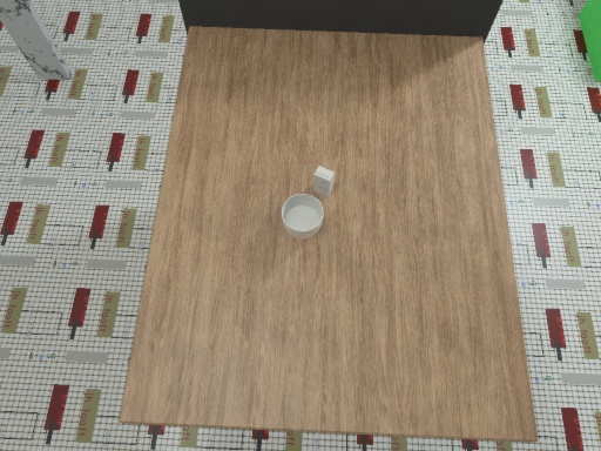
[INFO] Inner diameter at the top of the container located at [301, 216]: 79 millimeters
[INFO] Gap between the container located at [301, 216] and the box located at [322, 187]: 35 millimeters
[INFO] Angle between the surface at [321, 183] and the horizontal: 89°
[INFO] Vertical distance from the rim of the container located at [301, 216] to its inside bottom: 43 millimeters
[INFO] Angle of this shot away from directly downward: 25°
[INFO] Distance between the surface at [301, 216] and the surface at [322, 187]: 73 millimeters
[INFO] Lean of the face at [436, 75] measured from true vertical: 90°
